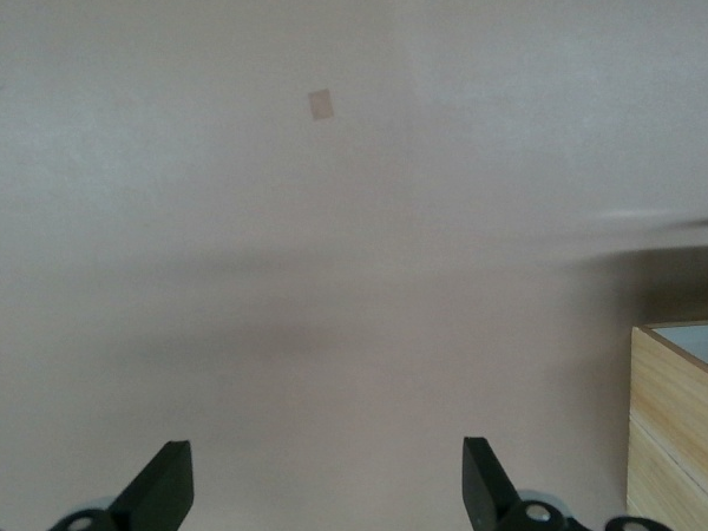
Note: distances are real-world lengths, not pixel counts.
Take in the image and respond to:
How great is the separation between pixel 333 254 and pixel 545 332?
10.56 inches

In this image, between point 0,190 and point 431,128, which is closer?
point 431,128

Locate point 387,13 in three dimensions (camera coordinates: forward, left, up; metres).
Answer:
(0.481, -0.035, 0.264)

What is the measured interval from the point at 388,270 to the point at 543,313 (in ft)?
0.619

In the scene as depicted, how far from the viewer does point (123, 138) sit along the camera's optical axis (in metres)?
0.532

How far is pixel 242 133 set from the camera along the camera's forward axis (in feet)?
1.704

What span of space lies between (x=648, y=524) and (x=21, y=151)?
669 millimetres

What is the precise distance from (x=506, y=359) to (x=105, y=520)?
0.509 m

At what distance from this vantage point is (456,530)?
1.986 feet

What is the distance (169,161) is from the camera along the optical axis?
0.533 meters

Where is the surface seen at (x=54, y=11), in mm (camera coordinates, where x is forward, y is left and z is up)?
(509, 329, 280)

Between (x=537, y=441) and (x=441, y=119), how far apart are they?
41.1cm

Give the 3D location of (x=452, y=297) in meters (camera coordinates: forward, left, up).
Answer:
(0.539, -0.116, -0.038)

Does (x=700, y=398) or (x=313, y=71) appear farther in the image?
(x=313, y=71)

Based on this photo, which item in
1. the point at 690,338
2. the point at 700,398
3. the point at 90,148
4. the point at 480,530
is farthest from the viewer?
the point at 90,148

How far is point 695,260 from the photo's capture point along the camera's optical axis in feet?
1.657

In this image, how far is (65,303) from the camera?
22.92 inches

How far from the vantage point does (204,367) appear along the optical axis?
1.919ft

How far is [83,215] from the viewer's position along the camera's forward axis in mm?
555

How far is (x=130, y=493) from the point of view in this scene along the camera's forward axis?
11.6cm

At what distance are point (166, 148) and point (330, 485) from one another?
1.558 feet

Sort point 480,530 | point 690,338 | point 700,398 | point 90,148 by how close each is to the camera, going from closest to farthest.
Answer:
1. point 480,530
2. point 700,398
3. point 690,338
4. point 90,148

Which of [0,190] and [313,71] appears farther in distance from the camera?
[0,190]
